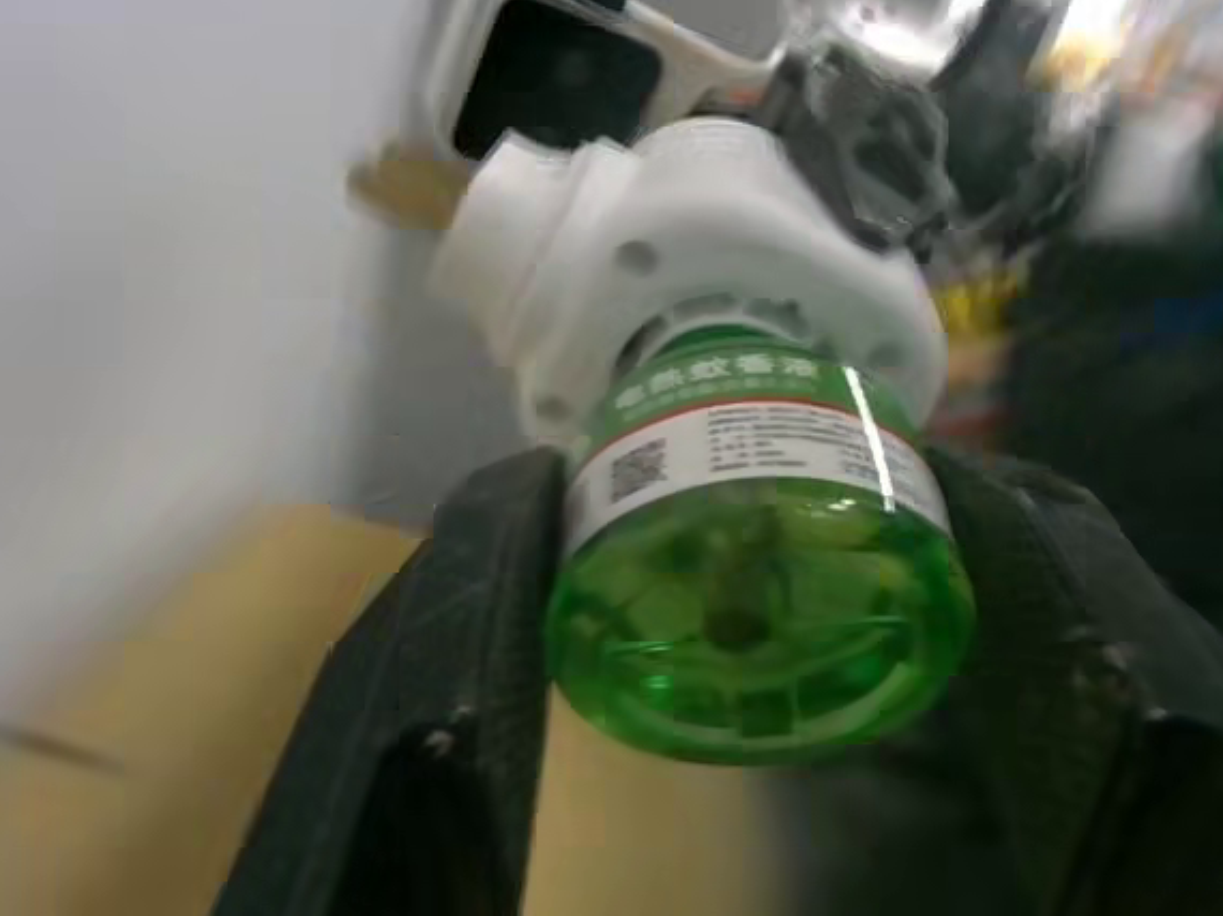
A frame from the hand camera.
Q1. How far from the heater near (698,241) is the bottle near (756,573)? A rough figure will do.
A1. Taking depth into account, the bottle near (756,573) and the heater near (698,241) are 0.05 meters apart.

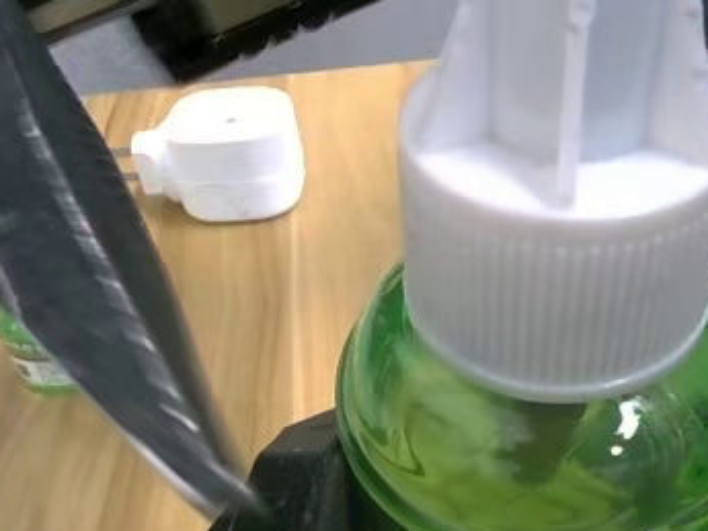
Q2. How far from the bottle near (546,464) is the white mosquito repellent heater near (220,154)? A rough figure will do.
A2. Taking depth into account, the white mosquito repellent heater near (220,154) and the bottle near (546,464) are 0.33 meters apart.

